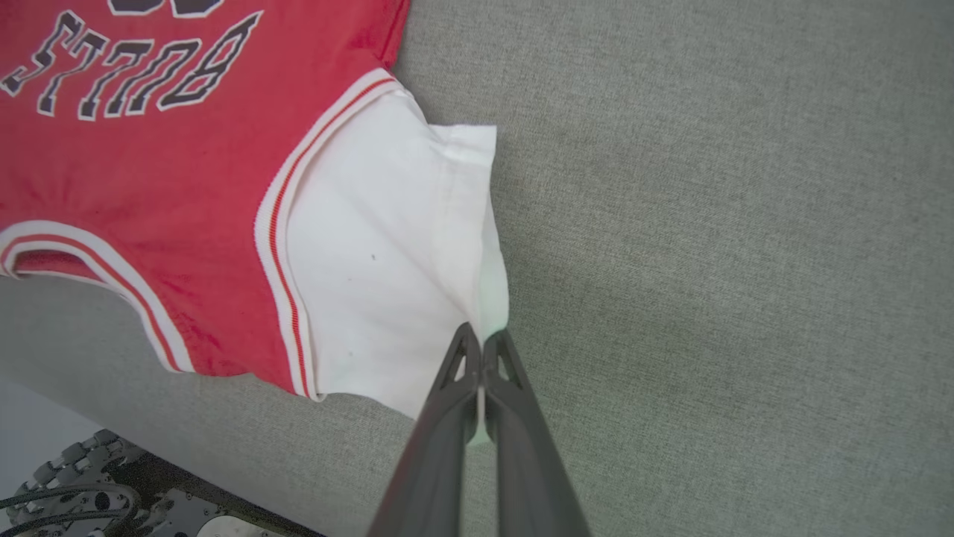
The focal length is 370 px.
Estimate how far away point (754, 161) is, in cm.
15.8
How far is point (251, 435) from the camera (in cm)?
18.9
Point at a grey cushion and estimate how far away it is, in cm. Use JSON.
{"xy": [724, 170], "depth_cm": 15.9}
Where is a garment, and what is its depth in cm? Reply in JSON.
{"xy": [177, 101], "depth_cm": 18.1}
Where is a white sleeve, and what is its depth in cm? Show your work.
Location: (399, 273)
Edge pixels: (384, 96), (408, 415)
Apparent size = √((408 - 384)² + (415 - 96)²) = 320 px
True size ≈ 13.7 cm
Depth = focal length · true size / apparent size = 370 · 13.7 / 320 = 15.8 cm
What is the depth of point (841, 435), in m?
0.14
